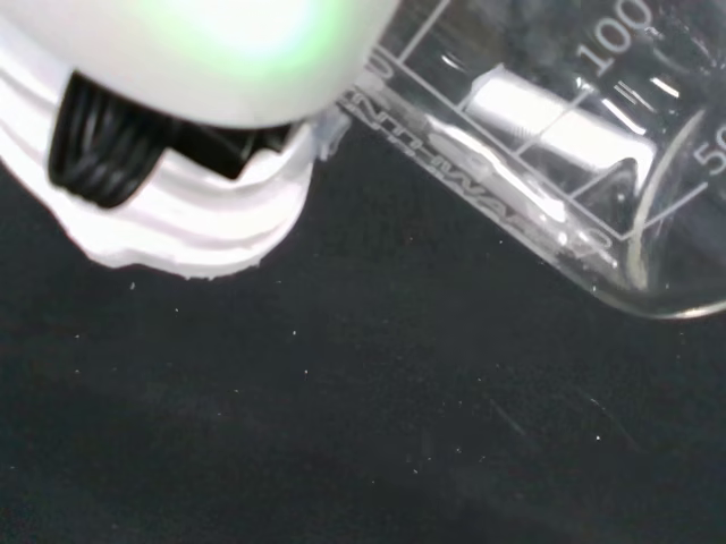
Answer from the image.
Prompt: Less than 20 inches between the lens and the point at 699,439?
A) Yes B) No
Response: A

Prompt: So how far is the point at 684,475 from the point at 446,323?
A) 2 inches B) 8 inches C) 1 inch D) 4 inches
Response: D

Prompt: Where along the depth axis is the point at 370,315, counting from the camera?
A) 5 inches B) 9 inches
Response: B

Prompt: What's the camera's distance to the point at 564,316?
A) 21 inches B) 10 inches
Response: B

